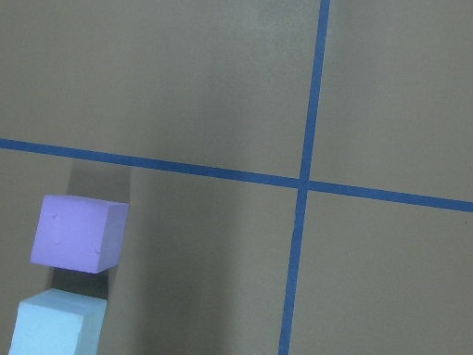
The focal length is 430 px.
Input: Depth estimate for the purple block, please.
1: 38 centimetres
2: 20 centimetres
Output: 1
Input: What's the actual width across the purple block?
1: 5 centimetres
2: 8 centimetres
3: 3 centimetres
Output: 2
